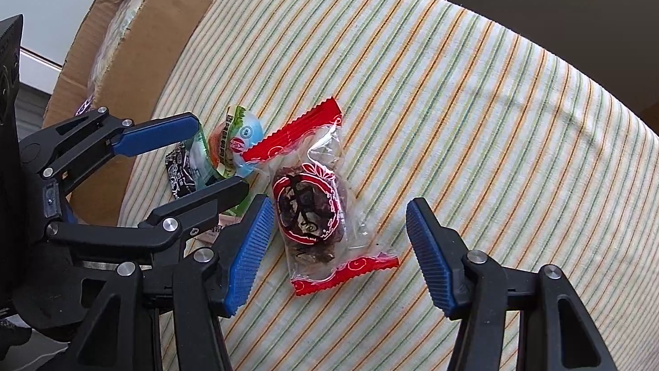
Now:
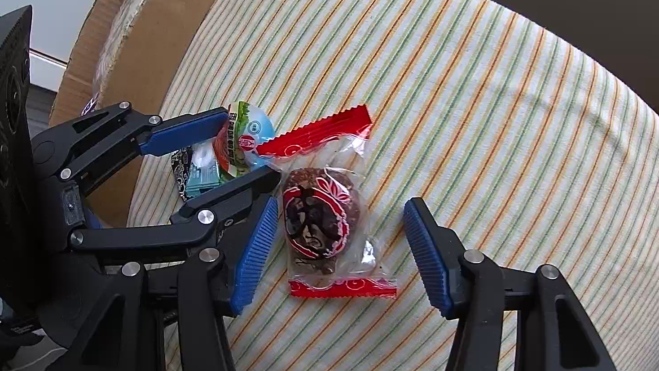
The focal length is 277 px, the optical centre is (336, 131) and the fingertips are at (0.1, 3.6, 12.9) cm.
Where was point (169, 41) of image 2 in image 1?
[164, 45]
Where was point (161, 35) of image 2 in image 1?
[157, 39]
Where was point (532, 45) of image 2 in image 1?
[506, 50]
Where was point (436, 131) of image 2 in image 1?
[415, 130]
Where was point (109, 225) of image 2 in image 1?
[85, 221]
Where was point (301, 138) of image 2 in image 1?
[282, 138]
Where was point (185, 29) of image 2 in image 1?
[180, 34]
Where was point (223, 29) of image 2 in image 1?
[217, 35]
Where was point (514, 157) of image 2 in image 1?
[490, 153]
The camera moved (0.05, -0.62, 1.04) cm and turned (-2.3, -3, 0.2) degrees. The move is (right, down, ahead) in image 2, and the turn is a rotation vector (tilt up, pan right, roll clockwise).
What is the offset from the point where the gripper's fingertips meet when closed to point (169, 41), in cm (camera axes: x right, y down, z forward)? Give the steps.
Match in image 1: (164, 45)
Lens distortion: too large to triangulate
Depth by eye ≈ 17.4 cm
Right of the camera ≈ -12.7 cm
Down from the camera ≈ -6.8 cm
From the fingertips = (right, down, depth) - fingertips = (-12.7, -6.8, 17.4) - (0.1, 3.6, 12.9) = (-12.8, -10.4, 4.5) cm
Would closing now pinch that exact spot? no
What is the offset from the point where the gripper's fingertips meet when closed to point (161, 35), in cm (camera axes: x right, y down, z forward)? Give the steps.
Match in image 1: (157, 39)
Lens distortion: too large to triangulate
Depth by eye ≈ 16.4 cm
Right of the camera ≈ -12.8 cm
Down from the camera ≈ -7.1 cm
From the fingertips = (right, down, depth) - fingertips = (-12.8, -7.1, 16.4) - (0.1, 3.6, 12.9) = (-12.9, -10.7, 3.5) cm
Would closing now pinch that exact spot? no
